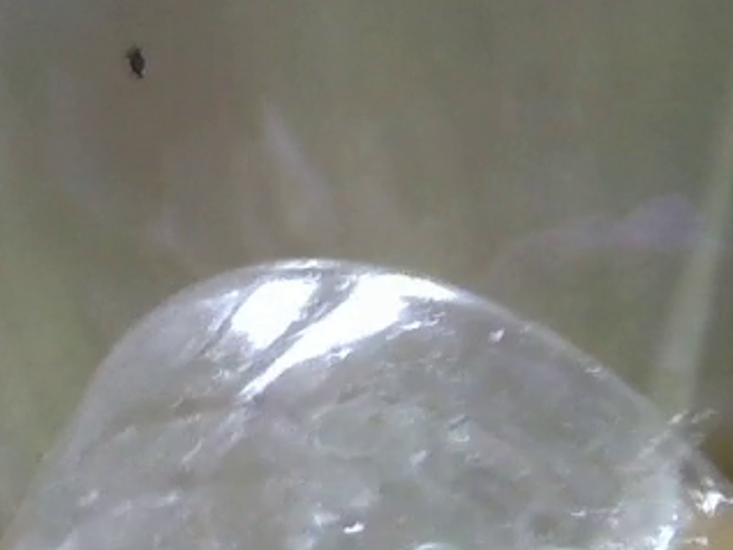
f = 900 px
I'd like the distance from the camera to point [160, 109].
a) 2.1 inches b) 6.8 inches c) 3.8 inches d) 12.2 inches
c)
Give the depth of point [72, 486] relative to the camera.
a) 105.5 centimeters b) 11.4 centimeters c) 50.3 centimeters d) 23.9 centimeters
b)
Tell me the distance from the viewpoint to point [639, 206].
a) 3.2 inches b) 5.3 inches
a)
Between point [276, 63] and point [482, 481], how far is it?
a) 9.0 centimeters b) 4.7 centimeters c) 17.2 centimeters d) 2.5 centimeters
b)
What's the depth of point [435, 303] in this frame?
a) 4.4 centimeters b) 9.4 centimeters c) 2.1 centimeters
b)
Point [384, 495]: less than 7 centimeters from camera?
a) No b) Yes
a)
